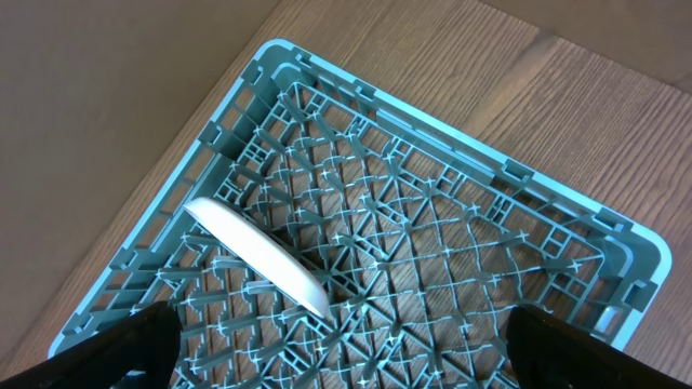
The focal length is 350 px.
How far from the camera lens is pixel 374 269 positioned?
452 mm

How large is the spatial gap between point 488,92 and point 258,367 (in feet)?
1.558

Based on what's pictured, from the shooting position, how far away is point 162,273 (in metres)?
0.460

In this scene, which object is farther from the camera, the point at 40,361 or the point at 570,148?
the point at 40,361

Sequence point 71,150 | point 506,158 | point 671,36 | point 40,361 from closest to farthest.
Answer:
point 506,158 < point 671,36 < point 71,150 < point 40,361

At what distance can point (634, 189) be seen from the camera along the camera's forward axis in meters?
0.412

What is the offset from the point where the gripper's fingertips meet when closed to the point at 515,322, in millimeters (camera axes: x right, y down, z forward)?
(46, -1, -3)

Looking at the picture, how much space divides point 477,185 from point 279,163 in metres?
0.274

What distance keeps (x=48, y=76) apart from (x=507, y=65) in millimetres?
550

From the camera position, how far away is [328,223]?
48.0 cm

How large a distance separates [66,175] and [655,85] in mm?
760

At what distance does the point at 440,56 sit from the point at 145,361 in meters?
0.513

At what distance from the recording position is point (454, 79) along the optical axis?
48.7cm

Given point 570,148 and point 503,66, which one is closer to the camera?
point 570,148

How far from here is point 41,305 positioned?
0.549m

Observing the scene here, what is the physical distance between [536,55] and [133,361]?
54.6 cm

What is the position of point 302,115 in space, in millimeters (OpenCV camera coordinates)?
(-59, -112, 506)

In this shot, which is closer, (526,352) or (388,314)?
(526,352)

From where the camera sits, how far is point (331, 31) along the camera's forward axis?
0.547 m

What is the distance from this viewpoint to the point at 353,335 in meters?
0.439

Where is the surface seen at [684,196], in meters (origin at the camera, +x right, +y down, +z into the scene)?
(0.393, 0.004, 0.400)

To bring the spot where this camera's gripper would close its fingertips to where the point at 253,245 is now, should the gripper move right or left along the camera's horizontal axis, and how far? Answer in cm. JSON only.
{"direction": "left", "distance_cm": 8.4}

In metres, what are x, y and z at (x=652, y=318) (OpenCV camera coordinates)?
(0.340, 0.138, 0.382)

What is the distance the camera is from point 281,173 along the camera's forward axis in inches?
19.95

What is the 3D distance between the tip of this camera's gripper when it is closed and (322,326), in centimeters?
37.8

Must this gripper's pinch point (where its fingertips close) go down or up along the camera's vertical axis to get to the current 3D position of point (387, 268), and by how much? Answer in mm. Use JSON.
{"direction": "down", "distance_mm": 62}

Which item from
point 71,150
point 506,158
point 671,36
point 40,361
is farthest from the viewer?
point 40,361
